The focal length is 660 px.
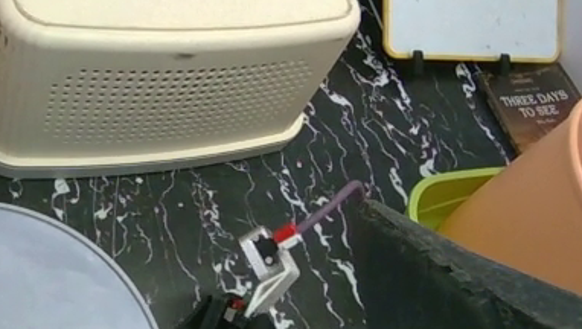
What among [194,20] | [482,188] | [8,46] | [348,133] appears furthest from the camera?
[348,133]

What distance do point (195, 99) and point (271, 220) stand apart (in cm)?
17.5

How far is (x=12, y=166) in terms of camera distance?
584 millimetres

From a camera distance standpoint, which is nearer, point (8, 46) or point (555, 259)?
point (8, 46)

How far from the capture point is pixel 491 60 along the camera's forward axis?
958mm

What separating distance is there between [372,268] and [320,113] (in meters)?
0.678

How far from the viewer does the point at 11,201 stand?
0.595 metres

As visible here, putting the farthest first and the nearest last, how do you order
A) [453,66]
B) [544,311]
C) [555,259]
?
[453,66], [555,259], [544,311]

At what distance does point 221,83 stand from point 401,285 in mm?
482

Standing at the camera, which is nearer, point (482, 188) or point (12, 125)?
point (12, 125)

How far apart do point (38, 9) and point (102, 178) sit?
21.8 cm

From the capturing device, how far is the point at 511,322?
0.289 ft

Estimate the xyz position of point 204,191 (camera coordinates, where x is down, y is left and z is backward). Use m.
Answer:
(0.028, 0.092, -0.690)

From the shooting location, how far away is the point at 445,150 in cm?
86.8

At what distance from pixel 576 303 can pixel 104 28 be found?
1.484 feet

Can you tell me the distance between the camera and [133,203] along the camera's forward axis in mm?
647

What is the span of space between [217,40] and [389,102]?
14.95 inches

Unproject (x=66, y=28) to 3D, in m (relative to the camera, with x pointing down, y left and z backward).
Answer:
(-0.103, 0.170, -0.474)

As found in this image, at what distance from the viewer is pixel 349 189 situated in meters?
0.764

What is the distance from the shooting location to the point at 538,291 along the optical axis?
10.0 cm

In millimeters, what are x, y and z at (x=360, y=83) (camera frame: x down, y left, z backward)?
(-105, -84, -867)

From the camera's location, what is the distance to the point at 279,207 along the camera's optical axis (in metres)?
0.719

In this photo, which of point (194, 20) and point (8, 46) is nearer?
point (8, 46)
